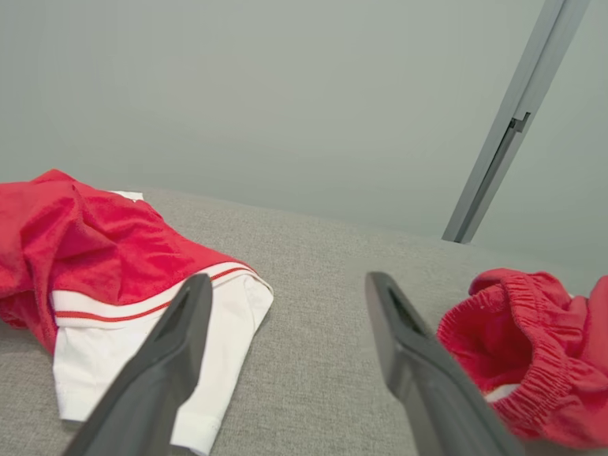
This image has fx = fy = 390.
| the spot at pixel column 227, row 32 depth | 61.4 centimetres. |
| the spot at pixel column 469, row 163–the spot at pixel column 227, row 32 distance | 46.5 centimetres. |
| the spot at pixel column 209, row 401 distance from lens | 18.4 centimetres. |
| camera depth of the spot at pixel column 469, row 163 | 70.9 centimetres. |
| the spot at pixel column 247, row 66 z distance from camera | 63.6 centimetres. |
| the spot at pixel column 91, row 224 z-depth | 23.9 centimetres. |
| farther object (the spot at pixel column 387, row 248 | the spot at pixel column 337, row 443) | The spot at pixel column 387, row 248. |
